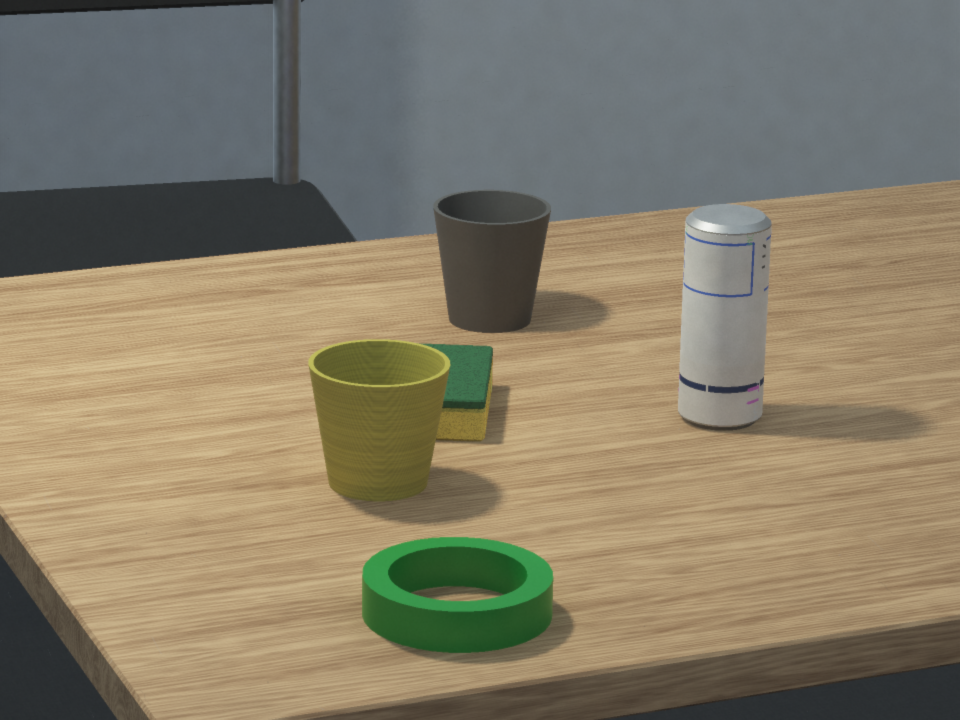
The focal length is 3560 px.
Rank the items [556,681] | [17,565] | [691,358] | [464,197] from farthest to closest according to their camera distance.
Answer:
[464,197] > [691,358] > [17,565] > [556,681]

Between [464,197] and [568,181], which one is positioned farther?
[568,181]

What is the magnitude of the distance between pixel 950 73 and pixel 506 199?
244.7 centimetres

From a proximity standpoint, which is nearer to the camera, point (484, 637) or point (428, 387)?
point (484, 637)

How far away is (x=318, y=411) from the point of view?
2100 mm

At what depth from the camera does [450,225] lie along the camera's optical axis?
236.6 cm

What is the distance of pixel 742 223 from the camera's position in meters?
2.184

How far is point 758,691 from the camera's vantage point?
6.313 feet

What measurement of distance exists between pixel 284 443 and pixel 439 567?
24.0 cm

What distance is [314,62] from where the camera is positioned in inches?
178.99

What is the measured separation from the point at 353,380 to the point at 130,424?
0.162 m

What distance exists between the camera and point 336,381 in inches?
81.54

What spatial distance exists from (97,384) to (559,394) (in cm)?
29.6

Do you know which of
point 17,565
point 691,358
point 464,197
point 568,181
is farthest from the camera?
point 568,181

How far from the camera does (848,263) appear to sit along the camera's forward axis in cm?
255.0

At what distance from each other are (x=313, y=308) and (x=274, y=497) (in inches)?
13.70

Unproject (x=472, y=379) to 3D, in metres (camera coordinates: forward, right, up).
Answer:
(2.222, -0.005, -0.012)

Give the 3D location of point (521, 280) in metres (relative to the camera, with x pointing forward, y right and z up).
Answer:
(2.380, 0.028, 0.053)

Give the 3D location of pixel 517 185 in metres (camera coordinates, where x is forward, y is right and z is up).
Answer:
(4.673, 0.049, 0.229)

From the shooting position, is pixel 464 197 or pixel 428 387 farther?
pixel 464 197

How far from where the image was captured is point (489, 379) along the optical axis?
7.368ft

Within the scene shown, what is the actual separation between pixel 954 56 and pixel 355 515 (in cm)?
282.6

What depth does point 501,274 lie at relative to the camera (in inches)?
93.34
